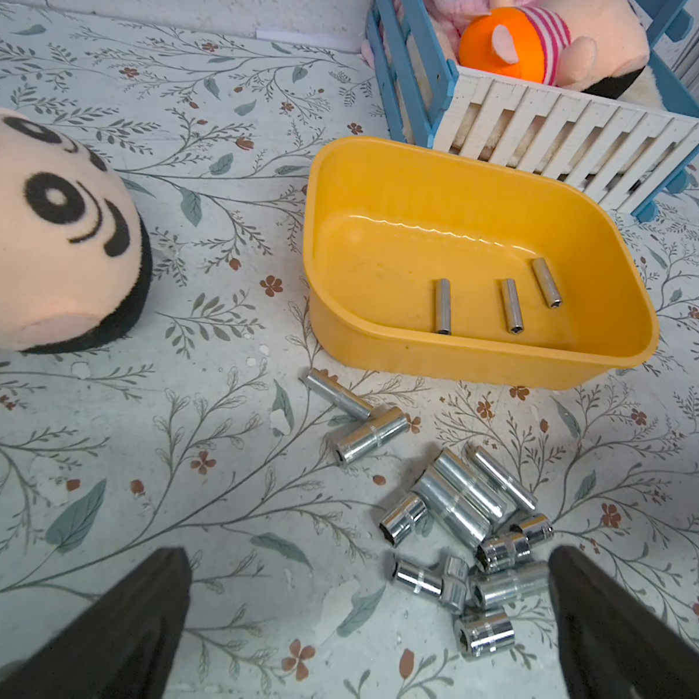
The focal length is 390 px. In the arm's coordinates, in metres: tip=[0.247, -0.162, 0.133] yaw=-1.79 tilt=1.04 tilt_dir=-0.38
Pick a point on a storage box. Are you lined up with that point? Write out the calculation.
Storage box: at (450, 362)
Where the gripper would land, going straight down: (314, 585)
Error right in the picture ~ 0.070 m
Error up in the picture ~ 0.111 m
Picture right, in the arm's axes = (cos(yaw), sin(yaw)) = (cos(-1.79), sin(-1.79)) = (-0.217, -0.976)
Picture up, in the arm's axes = (-sin(yaw), cos(yaw)) = (0.976, -0.217)
Move = error right * picture right + error up * picture up = 0.070 * (-0.217, -0.976) + 0.111 * (0.976, -0.217) = (0.093, -0.092) m
Target = tip + move = (0.247, -0.162) + (0.093, -0.092) = (0.340, -0.254) m
Length of the move = sqrt(0.093**2 + (-0.092)**2) = 0.131 m
Lined up (within 0.02 m)? 0.131 >= 0.02, so no
